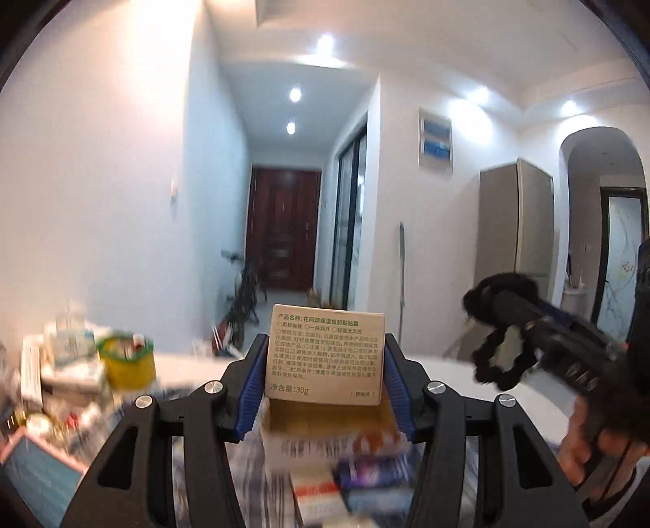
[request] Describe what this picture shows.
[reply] A black gripper holds a small beige box printed with Chinese text above an open box on a cluttered table, with a white-walled room and a hallway behind it.
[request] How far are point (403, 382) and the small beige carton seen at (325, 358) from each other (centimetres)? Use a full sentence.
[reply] The direct distance between point (403, 382) and the small beige carton seen at (325, 358) works out to 3 cm.
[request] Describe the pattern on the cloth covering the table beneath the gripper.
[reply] The cloth has a checked pattern.
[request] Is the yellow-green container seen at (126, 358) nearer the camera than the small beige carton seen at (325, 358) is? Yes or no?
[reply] no
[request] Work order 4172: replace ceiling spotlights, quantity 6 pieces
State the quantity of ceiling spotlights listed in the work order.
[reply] The work order lists 6 pieces.
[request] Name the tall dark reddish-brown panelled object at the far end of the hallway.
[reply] It is a door.
